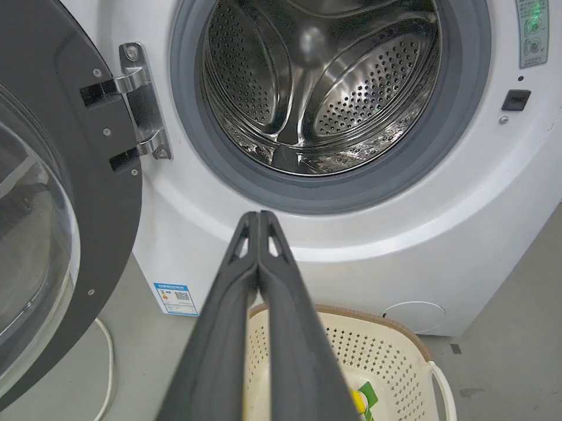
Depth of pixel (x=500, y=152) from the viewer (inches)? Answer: 13.3in
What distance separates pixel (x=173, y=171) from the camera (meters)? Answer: 0.397m
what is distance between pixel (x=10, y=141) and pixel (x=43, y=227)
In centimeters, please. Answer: 9.1cm
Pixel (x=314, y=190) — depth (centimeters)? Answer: 43.8cm
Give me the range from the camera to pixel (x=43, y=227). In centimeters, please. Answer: 27.2cm
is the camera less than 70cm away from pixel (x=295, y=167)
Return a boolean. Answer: True
